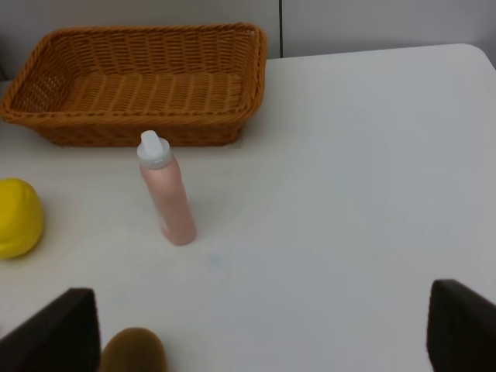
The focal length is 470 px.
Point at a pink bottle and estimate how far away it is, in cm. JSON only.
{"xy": [167, 189], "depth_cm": 40.3}
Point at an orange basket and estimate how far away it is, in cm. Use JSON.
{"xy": [256, 70], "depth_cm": 55.7}
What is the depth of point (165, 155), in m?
0.392
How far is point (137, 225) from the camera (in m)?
0.485
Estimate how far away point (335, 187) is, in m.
0.496
